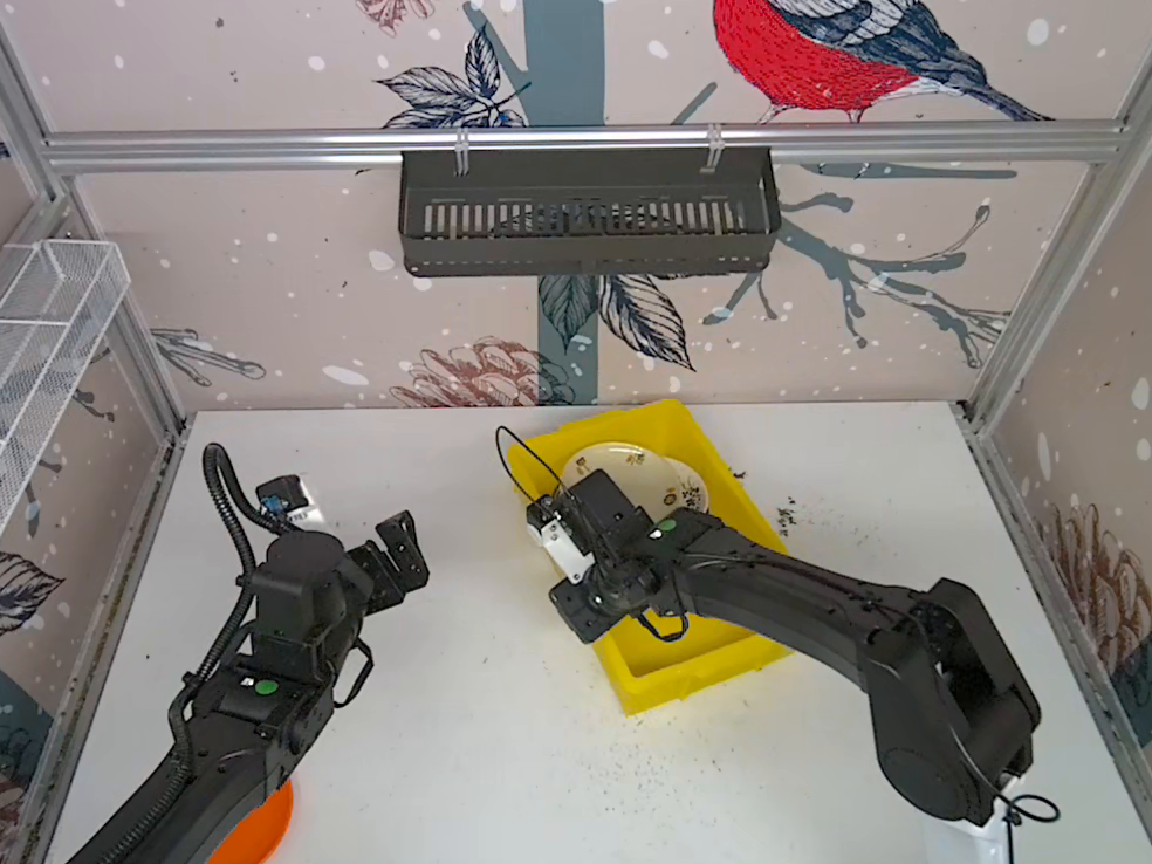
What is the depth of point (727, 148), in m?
0.942
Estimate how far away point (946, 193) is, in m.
1.039
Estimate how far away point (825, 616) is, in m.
0.573
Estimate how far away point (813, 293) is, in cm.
116.0
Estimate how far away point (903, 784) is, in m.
0.560
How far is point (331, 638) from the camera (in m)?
0.651
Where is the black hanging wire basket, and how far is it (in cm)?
(470, 213), 96.9 cm
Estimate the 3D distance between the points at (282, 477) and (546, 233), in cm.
53.9
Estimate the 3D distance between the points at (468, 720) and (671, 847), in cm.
24.9
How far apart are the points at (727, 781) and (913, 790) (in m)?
0.367
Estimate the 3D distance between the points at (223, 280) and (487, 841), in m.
0.768
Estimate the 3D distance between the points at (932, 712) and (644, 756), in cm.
44.2
